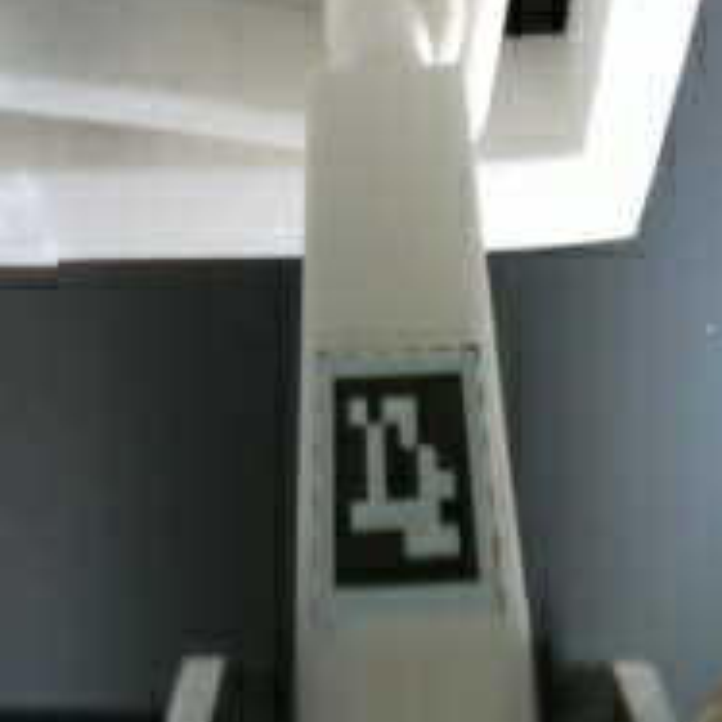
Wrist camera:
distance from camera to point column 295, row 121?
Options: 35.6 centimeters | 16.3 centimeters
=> 16.3 centimeters
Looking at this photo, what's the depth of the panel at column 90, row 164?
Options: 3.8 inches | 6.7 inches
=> 6.7 inches
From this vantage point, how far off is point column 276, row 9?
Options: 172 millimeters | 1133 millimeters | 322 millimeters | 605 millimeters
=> 172 millimeters
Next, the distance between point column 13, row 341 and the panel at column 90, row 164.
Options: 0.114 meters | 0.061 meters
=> 0.114 meters
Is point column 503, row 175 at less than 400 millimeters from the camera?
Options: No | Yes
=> Yes
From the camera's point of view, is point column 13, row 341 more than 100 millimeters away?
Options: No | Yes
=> Yes
